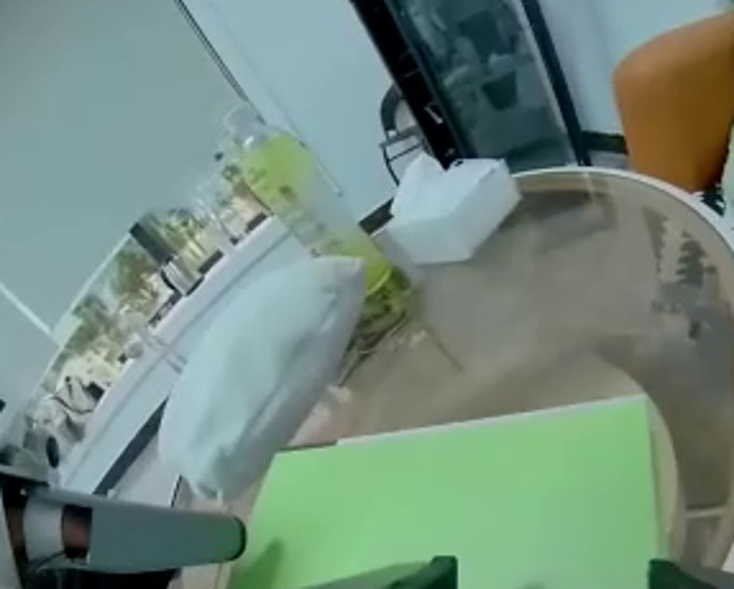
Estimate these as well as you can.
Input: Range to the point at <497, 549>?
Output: around 117 mm
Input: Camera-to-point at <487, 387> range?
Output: around 216 mm
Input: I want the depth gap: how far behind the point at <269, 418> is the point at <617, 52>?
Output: around 722 mm
